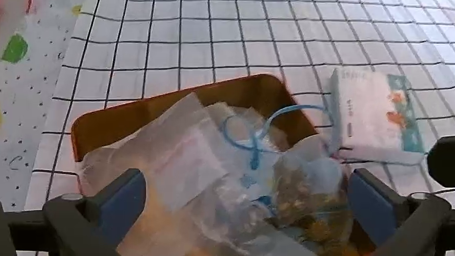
Give your best guess for how wide the white tissue pack is. (in centimeters)

9.3 centimetres

What's the z-distance of the white tissue pack from the camera? (in centimeters)

37.3 centimetres

Need depth of the red tin from the camera. (in centimeters)

31.0 centimetres

